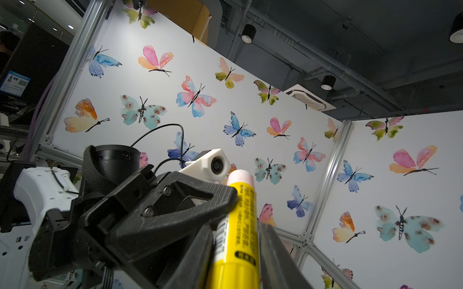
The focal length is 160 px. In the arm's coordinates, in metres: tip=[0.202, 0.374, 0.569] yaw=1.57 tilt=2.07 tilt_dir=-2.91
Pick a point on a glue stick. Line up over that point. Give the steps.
Glue stick: at (234, 272)
Spot straight below the gripper: (233, 235)
Offset right in the image ≈ 0.000 m
Offset up in the image ≈ -0.032 m
Image right, in the arm's axes = (cos(yaw), sin(yaw)) = (cos(1.57), sin(1.57)) = (0.001, 1.000)
Image up, in the arm's axes = (-sin(yaw), cos(yaw)) = (-1.000, 0.001)
Move = offset right · image right + offset up · image up = 0.000 · (0.001, 1.000) + (-0.032) · (-1.000, 0.001) = (0.032, 0.000) m
Goal = tip + move = (0.202, 0.374) + (0.032, 0.000) = (0.234, 0.374) m
Length of the move = √(0.032² + 0.000²) = 0.032 m
Lined up to begin with (within 0.02 m)? 0.032 ≥ 0.02, so no
